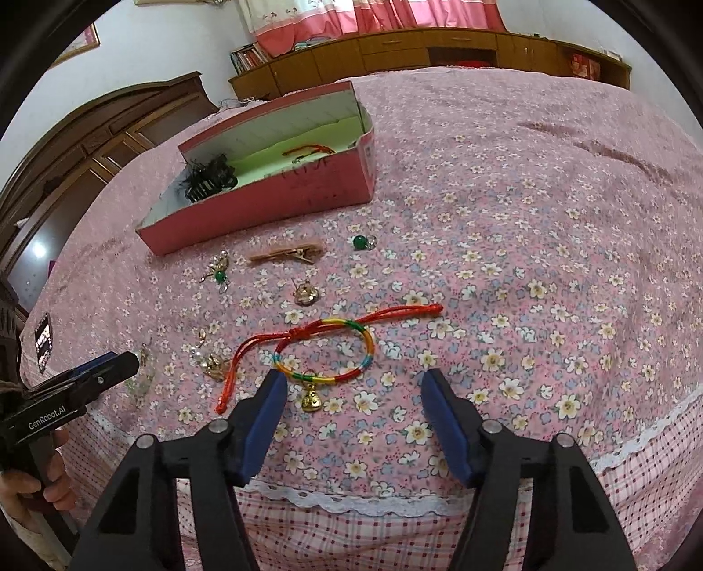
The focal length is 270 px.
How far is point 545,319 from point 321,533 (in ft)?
0.504

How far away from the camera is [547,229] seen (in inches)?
5.72

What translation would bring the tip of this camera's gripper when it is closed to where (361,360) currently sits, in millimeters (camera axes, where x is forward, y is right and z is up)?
(2, 3, 9)

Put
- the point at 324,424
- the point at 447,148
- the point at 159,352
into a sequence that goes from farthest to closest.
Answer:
the point at 447,148 → the point at 159,352 → the point at 324,424

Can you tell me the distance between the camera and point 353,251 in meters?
0.184

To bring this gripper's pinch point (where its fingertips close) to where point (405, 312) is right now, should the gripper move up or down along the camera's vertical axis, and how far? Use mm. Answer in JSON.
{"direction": "up", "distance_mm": 32}

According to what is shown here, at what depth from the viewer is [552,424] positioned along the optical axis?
0.085 meters

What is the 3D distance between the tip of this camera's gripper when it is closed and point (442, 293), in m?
0.064

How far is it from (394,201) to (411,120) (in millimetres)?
210

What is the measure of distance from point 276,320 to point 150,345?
13.8 cm

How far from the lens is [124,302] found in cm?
23.8

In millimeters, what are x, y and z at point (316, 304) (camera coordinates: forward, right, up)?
(160, -21, 0)

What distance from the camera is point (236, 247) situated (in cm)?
22.7

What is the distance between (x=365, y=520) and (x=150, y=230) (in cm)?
32.5

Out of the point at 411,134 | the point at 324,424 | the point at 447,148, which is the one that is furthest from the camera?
the point at 411,134

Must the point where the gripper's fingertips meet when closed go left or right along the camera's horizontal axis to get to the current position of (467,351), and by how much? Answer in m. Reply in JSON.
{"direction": "right", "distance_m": 0.054}

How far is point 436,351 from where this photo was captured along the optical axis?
0.123 metres

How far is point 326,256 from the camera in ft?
0.611

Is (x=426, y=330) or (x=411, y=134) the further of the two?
(x=411, y=134)

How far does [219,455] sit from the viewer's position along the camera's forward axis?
0.062m

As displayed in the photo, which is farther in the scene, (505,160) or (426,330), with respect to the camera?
(505,160)

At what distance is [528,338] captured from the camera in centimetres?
11.2

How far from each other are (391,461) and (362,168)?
0.660 ft

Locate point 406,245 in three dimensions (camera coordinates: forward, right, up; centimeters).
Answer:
(17.1, 3.5, 3.8)

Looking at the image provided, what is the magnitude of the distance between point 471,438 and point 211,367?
0.154 meters

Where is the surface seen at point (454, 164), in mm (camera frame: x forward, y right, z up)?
(212, 95, 129)
